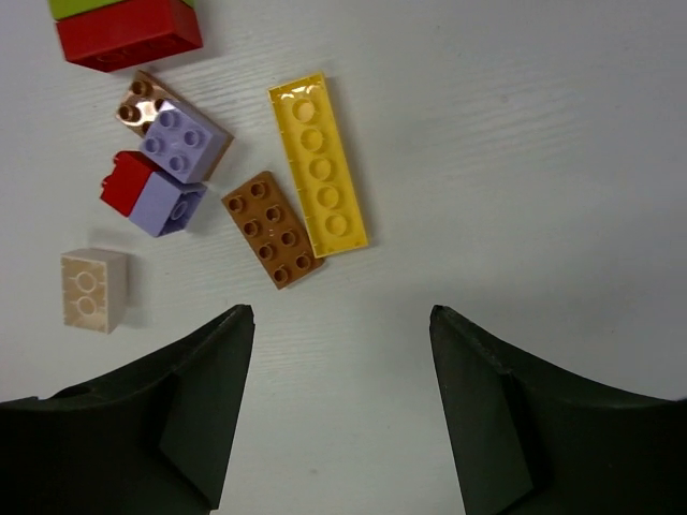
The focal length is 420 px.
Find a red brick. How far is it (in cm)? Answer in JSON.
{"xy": [129, 32], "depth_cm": 20.7}
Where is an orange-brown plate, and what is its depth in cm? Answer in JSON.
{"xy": [272, 229], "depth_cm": 24.3}
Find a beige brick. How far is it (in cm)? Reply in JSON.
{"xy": [91, 288], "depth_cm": 25.5}
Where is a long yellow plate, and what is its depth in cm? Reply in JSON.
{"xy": [317, 163], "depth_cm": 23.1}
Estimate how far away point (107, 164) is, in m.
0.257
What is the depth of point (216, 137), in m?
0.220
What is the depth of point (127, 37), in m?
0.208
